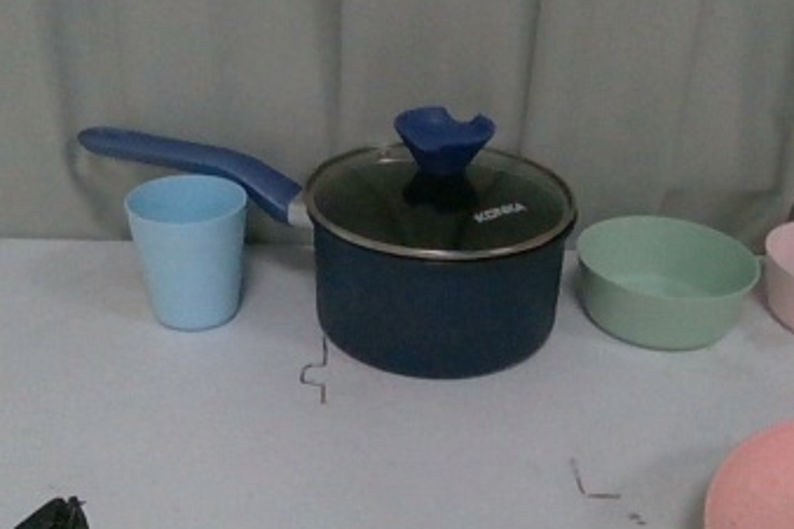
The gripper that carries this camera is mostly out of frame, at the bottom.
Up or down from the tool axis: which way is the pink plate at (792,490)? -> down
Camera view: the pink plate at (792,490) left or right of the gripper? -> right
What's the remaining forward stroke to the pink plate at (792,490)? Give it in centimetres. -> 28.2 cm
